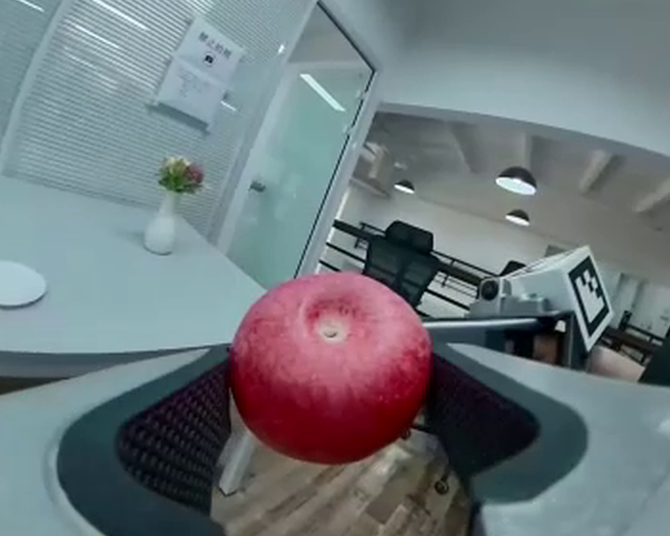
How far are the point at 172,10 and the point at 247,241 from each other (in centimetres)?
146.7

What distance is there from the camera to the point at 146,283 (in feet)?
2.116

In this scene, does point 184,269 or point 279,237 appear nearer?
point 184,269

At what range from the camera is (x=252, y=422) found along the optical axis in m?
0.089

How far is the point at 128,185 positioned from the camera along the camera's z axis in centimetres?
114.8

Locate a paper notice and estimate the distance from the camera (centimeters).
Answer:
(201, 79), 115.3 centimeters

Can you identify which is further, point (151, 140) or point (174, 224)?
point (151, 140)

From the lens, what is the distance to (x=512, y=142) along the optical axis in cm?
445.4

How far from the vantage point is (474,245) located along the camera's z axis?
5.860 metres

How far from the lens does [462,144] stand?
16.975 ft

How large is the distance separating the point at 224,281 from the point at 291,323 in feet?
2.782

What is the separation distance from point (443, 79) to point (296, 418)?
2593 mm

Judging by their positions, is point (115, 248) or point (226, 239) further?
point (226, 239)

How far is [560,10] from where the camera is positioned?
4.450ft

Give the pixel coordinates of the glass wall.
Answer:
[83,39]

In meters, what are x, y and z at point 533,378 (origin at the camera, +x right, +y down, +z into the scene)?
(0.047, 0.028, 0.061)

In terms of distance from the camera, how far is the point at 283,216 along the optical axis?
2.125 m

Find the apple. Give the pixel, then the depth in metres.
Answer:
(331, 365), 0.083 metres

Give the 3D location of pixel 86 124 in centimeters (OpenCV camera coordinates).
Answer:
(-105.2, -54.5, 88.6)

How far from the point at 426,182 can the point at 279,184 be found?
508.8 centimetres
